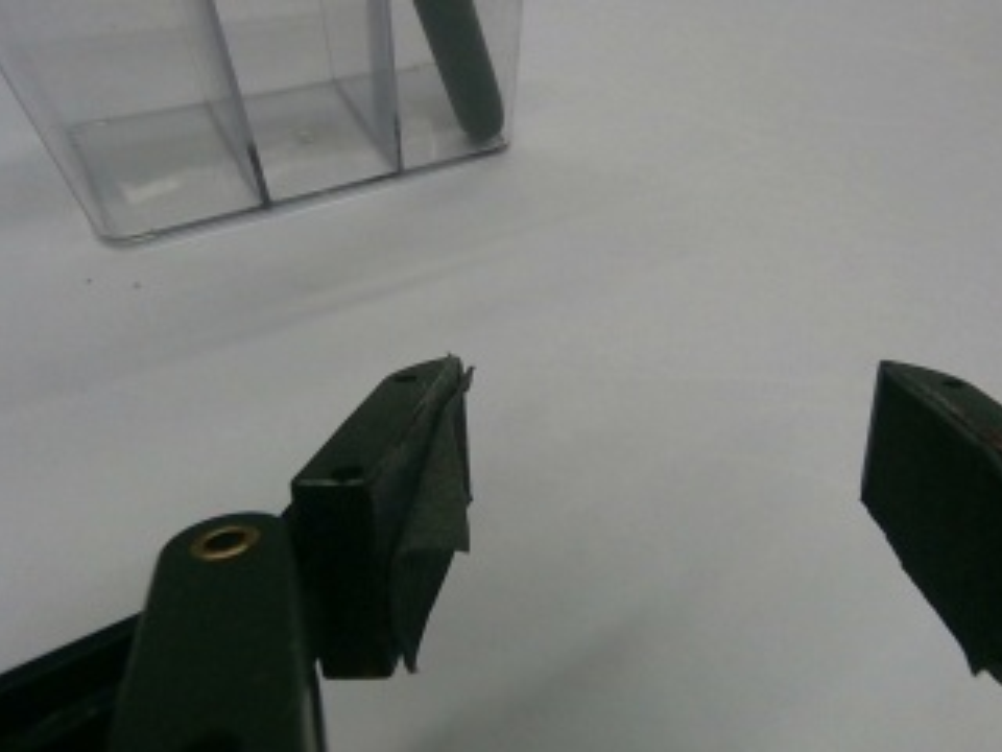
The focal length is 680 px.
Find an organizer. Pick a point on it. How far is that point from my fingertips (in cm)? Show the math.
Where the fingertips would meet: pixel (663, 415), depth ~ 11.2 cm
Organizer: pixel (217, 108), depth ~ 17.1 cm
Forward = object depth - fingertip depth = 17.1 - 11.2 = 5.9 cm
Right of the fingertips ~ -10.8 cm
Down from the fingertips ~ -7.5 cm
Total distance = sqrt(forward**2 + right**2 + down**2) = sqrt(5.9**2 + (-10.8)**2 + (-7.5)**2) = 14.4 cm
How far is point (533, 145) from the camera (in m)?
0.24
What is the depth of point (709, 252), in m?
0.22
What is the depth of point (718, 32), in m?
0.32
